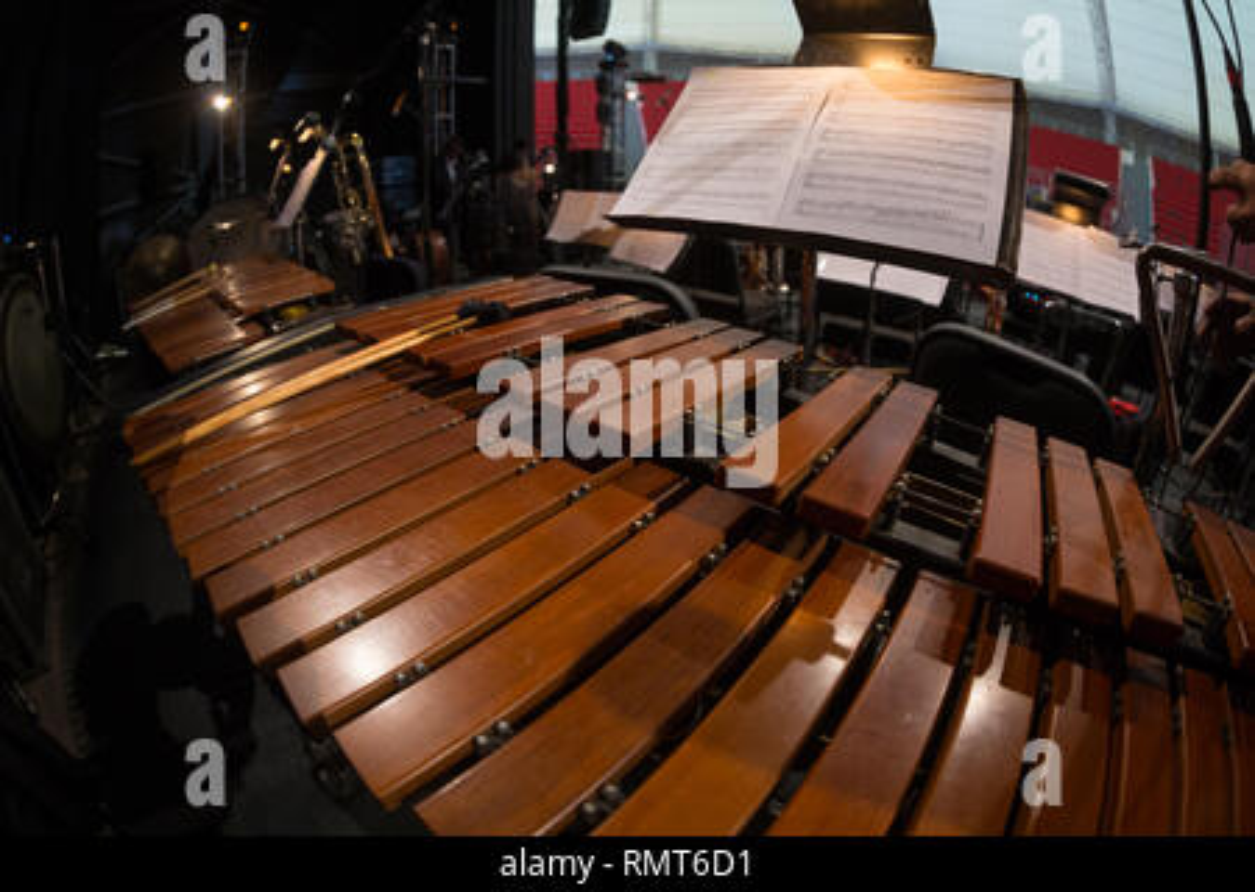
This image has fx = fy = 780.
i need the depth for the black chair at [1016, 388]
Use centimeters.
Around 127.7 cm.
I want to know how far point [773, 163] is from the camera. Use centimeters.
Around 93.1 cm.
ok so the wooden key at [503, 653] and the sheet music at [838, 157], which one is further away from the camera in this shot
The sheet music.
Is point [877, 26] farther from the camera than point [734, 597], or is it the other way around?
Point [877, 26].
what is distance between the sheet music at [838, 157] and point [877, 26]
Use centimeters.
Around 24.3 cm.
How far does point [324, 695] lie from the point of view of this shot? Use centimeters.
Around 63.3 cm.
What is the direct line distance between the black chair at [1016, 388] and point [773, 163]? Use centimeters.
Around 62.9 cm.
